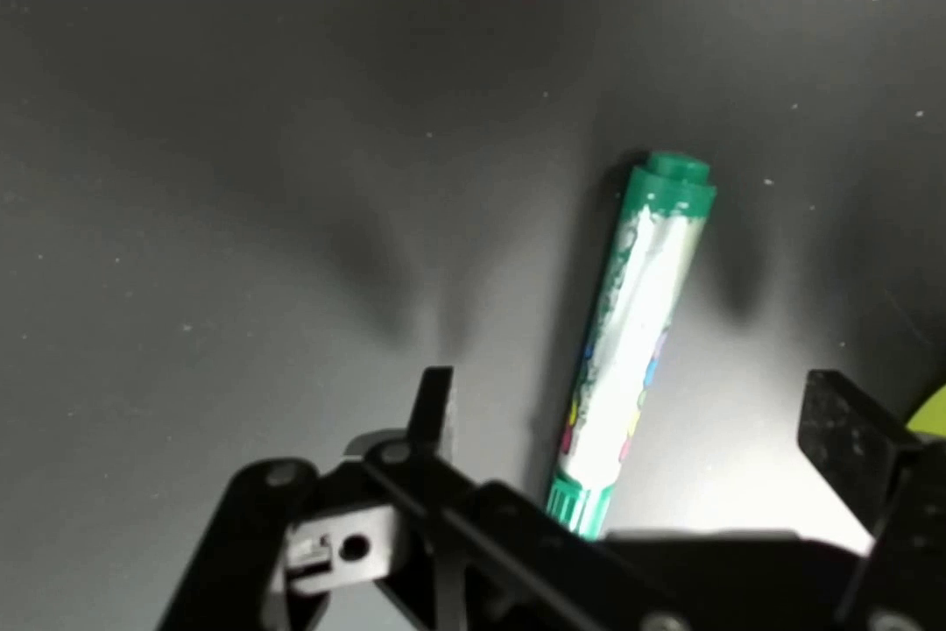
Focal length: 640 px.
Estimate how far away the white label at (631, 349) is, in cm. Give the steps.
Physical size ~ 1.4 cm
Opposite edges: (597, 338), (652, 356)
Size in pixels = sqrt((652 - 597)**2 + (356 - 338)**2) = 58 px
Distance from the camera = focal length * physical size / size in pixels = 640 * 1.4 / 58 = 15.4 cm
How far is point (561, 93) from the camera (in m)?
0.148
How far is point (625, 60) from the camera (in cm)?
14.6
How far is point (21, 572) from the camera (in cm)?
19.5
